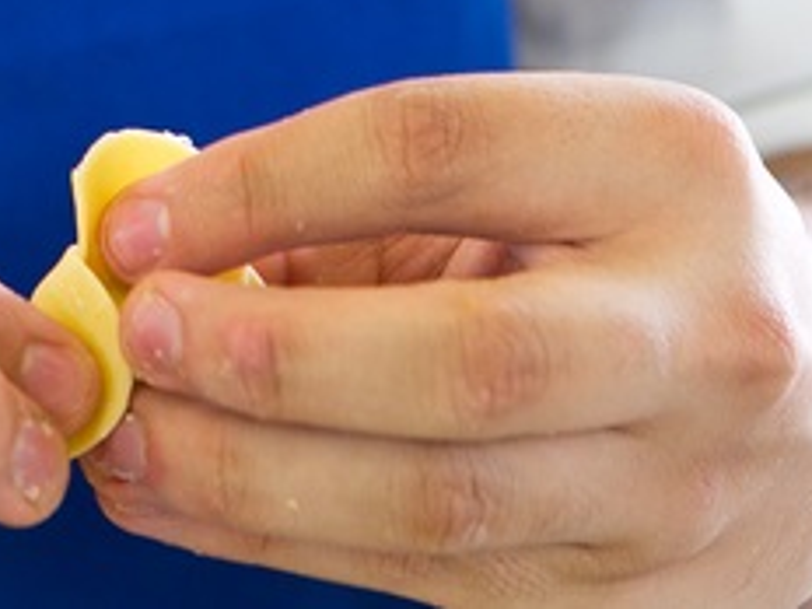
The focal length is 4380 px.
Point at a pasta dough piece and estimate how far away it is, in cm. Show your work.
Position in the image: (92, 278)
Endpoints: (75, 456), (120, 131)
Apparent size = sqrt((120 - 75)**2 + (456 - 131)**2) = 328 px
True size ~ 4.4 cm
Distance = focal length * true size / apparent size = 4380 * 4.4 / 328 = 58.8 cm
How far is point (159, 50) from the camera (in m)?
0.688
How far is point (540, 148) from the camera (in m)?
0.581
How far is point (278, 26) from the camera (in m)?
0.697
